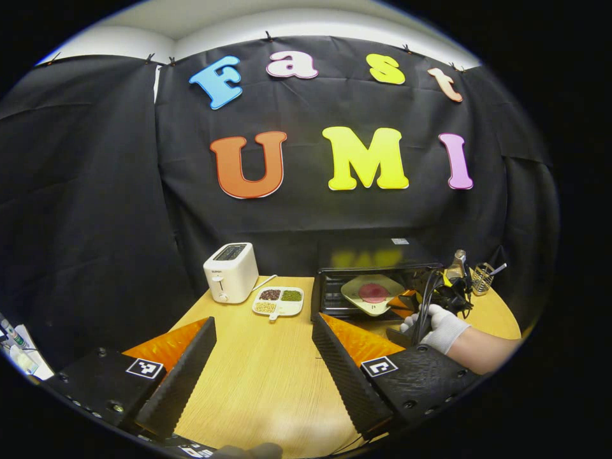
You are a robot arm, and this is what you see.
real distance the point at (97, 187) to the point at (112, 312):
48.6 centimeters
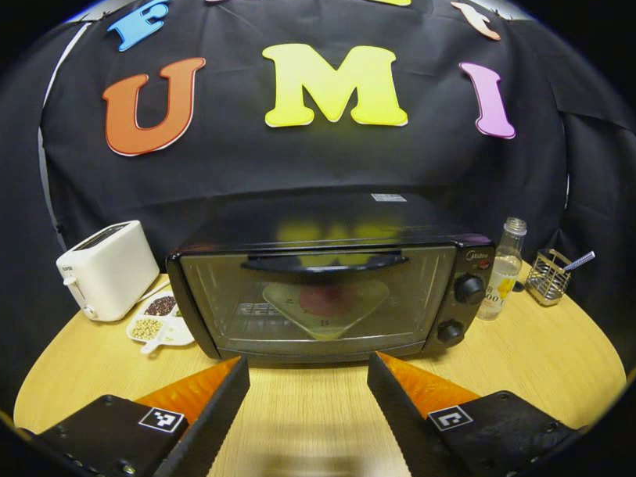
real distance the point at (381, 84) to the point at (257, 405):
72.4 centimeters
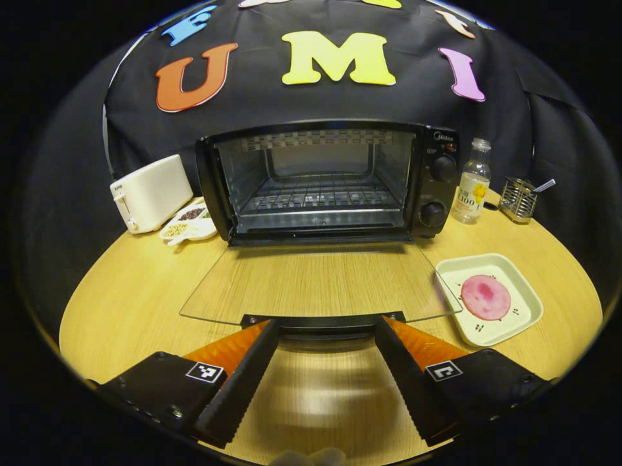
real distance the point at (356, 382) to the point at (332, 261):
17.1 centimeters
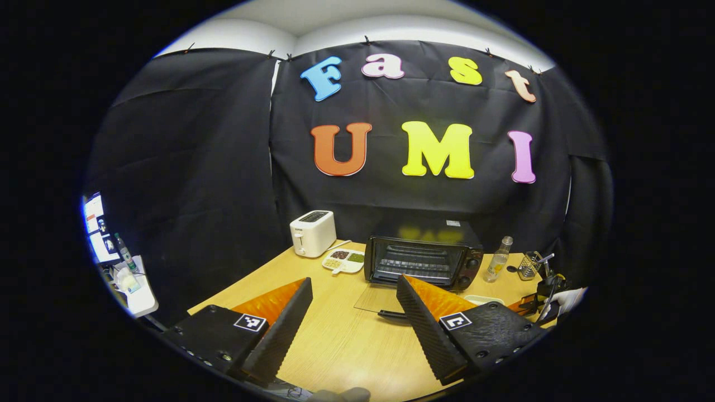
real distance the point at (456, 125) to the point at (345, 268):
81.6 centimeters
